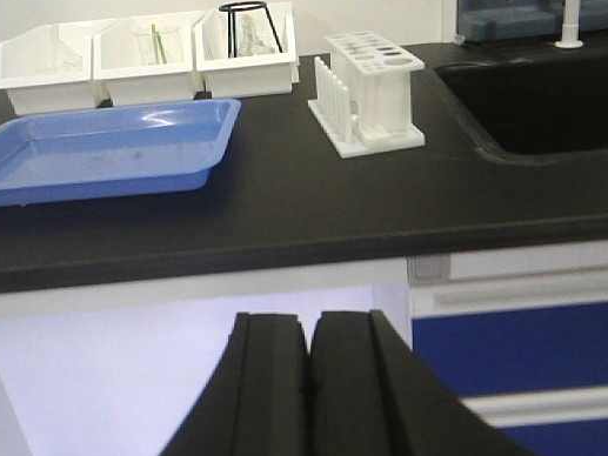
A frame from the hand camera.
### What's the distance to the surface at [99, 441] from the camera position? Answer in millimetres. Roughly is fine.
1136 mm

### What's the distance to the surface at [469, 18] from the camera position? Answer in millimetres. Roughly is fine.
1073 mm

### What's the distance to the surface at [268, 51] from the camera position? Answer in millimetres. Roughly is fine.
990 mm

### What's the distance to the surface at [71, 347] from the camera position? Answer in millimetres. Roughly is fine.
1033 mm

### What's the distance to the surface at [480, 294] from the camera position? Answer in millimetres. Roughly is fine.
557 mm

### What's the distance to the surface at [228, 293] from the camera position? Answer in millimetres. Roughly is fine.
539 mm

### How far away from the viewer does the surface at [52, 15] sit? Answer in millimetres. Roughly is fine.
1128 mm

